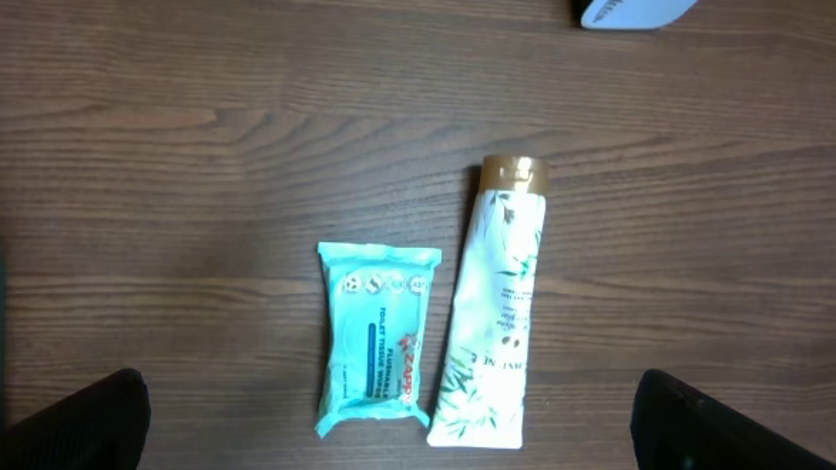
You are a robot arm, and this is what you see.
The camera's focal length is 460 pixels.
**how far is the blue packet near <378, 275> off the gripper centerline, left or right? Use centimetres.**
Left by 0.3 cm.

**What forward advance puts the fingertips level with the blue packet?
Options: 9.9 cm | 20.3 cm | 2.4 cm | 4.9 cm**
20.3 cm

**up or down in the cam view to aim at the tube near <476, 422>
Options: up | down**
down

**Is the gripper currently to the right of the tube near <476, 422>, so that it must move left?
Options: Yes | No**
No

**Is the tube near <476, 422> beyond where the jaws end up after a 20 cm advance along their pointing direction?
Options: No | Yes**
No

